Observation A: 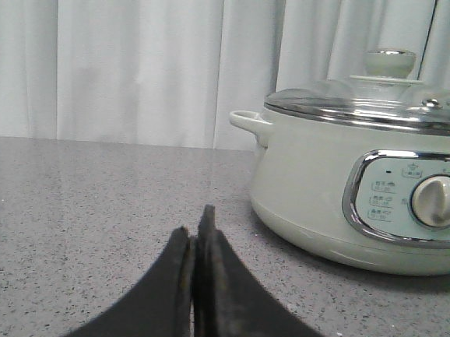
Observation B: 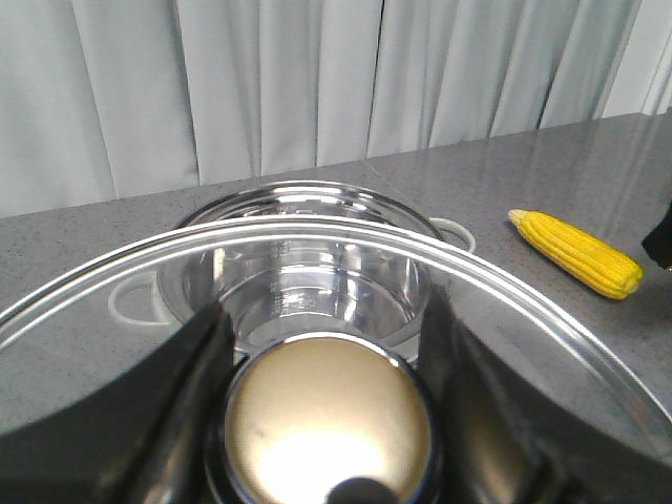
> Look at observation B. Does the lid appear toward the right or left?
left
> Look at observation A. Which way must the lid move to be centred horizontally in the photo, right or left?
left
